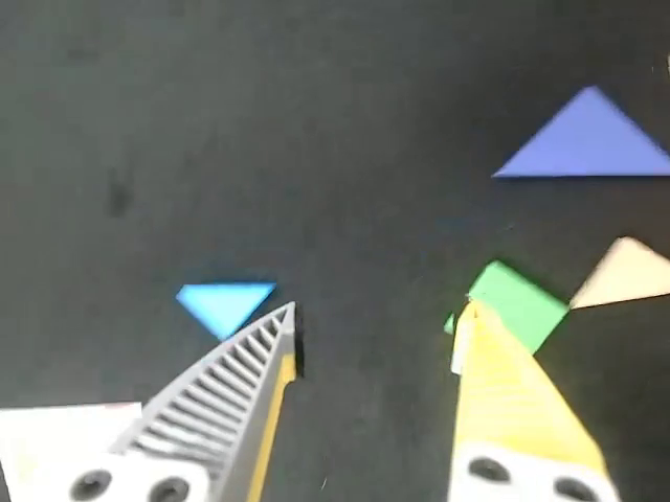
distance from camera to the light blue triangle located at 225,303 (centimeters)? Leave out the unit.
23.1
the camera and the green square located at 515,301 less than 40 cm apart?
Yes
How much more remote from the camera is the point at 474,47 than the point at 543,421 (centimeters)? Leave out the unit.
11.5
